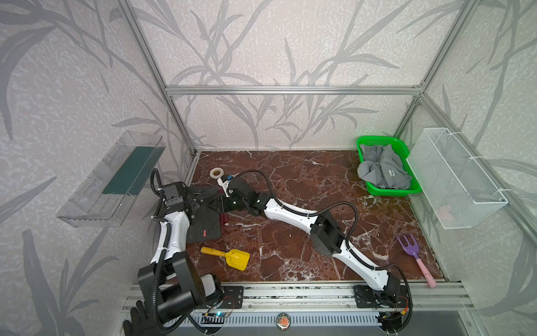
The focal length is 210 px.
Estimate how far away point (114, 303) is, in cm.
70.1
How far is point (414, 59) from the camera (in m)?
0.89
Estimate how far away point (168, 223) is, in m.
0.55
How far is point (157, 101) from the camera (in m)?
0.95
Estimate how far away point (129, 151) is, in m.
0.78
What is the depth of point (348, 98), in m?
1.04
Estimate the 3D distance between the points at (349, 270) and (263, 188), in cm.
53.6
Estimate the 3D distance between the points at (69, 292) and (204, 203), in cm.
46.7
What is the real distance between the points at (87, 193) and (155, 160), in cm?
21.4
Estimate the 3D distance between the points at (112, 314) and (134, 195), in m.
0.43
